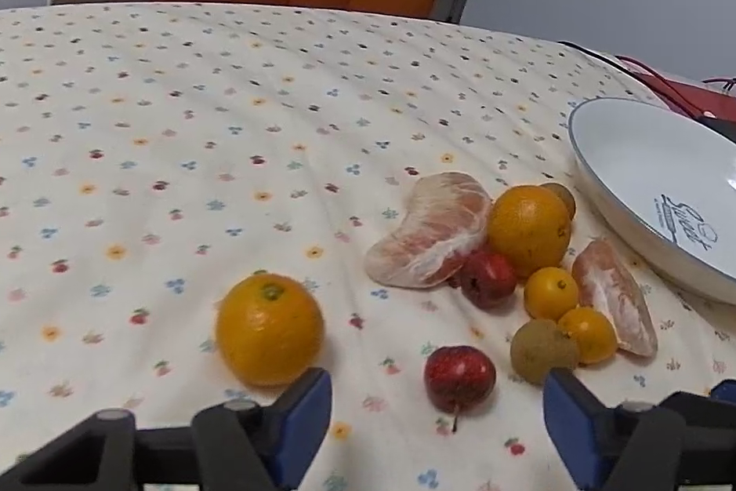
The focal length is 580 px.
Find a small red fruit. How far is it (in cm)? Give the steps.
Position in the image: (460, 379)
Opposite edges: (435, 350), (482, 408)
Size in pixels = sqrt((482 - 435)^2 + (408 - 350)^2) = 75 px
Physical size: about 2.8 cm
Distance = focal length * physical size / size in pixels = 580 * 2.8 / 75 = 21.7 cm
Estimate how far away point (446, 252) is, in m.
0.26
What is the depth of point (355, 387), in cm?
21.1
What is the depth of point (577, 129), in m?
0.35
